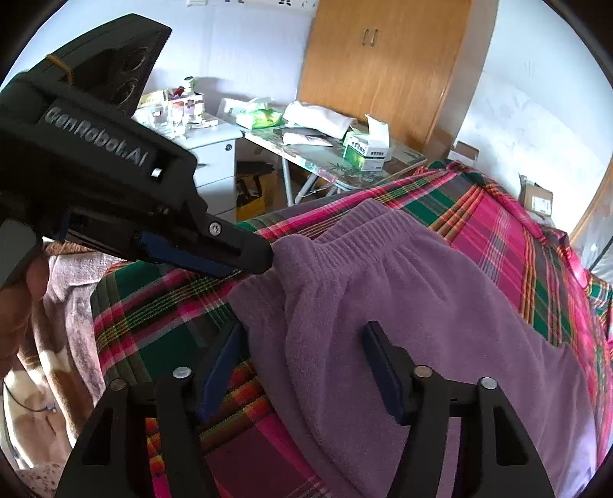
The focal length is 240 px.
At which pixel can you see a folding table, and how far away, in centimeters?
(337, 161), 58.9 centimeters

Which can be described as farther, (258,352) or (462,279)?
(462,279)

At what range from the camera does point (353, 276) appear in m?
0.130

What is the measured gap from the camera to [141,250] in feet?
0.363

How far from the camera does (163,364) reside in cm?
10.3

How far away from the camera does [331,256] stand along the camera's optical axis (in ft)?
0.438

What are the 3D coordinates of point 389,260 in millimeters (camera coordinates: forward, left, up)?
(147, -55, 2)

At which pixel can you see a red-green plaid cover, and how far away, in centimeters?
(498, 215), 31.5 centimeters

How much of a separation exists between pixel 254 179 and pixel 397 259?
105.3 centimetres

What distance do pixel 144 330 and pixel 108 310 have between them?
1.40 inches

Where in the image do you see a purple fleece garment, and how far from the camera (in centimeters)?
[422,307], 12.9 centimeters

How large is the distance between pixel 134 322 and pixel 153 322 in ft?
0.046

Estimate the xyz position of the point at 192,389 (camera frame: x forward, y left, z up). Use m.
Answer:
(0.065, 0.038, -0.043)

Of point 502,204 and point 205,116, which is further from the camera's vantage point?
point 205,116

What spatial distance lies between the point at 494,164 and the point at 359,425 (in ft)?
5.146

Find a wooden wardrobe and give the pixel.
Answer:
(383, 65)

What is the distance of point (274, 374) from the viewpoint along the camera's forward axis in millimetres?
103

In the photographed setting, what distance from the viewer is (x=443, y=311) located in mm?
134

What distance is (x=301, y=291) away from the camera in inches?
4.40

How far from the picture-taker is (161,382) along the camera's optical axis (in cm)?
6.2

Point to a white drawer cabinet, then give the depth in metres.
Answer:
[215,153], 0.638 metres

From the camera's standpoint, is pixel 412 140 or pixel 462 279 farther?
pixel 412 140
